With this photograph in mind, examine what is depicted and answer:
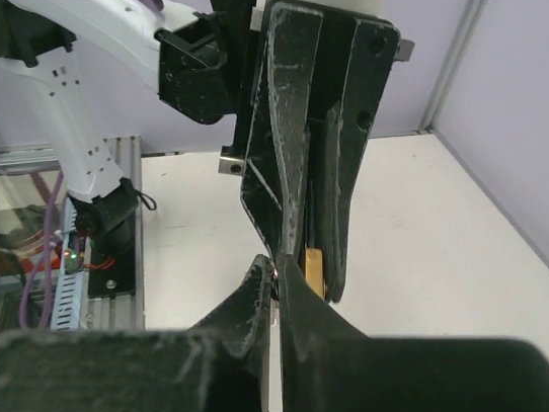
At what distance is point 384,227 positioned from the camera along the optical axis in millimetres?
741

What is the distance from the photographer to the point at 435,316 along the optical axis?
613 millimetres

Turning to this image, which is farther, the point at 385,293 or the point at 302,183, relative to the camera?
the point at 385,293

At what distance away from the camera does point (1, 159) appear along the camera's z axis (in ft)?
2.626

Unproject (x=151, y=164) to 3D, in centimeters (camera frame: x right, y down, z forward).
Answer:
(-25.4, -8.5, 81.9)

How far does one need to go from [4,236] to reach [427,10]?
108.6 cm

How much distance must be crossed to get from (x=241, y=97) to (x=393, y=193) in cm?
65.4

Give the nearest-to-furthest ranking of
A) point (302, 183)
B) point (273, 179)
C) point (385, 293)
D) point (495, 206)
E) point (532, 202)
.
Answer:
1. point (302, 183)
2. point (273, 179)
3. point (385, 293)
4. point (532, 202)
5. point (495, 206)

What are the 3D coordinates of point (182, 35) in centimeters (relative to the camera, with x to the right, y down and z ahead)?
(-7.1, -13.3, 31.1)

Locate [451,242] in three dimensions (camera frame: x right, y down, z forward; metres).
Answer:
(0.330, 0.068, 0.727)

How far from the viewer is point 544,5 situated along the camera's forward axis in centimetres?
69.0

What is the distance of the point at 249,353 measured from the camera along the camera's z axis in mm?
42

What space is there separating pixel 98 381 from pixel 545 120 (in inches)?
34.04

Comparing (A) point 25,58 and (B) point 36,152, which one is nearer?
(A) point 25,58

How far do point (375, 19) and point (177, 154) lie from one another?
0.780m

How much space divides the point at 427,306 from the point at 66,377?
666mm

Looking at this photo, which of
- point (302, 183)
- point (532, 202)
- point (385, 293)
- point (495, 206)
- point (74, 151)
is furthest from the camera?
point (495, 206)

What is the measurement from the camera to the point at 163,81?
31.8cm

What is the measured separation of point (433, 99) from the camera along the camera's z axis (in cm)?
98.7

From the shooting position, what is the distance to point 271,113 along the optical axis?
17.2 cm

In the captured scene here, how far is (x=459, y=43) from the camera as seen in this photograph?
0.876 metres

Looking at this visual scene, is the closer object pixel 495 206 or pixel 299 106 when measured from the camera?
pixel 299 106

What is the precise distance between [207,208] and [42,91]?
1.164 ft
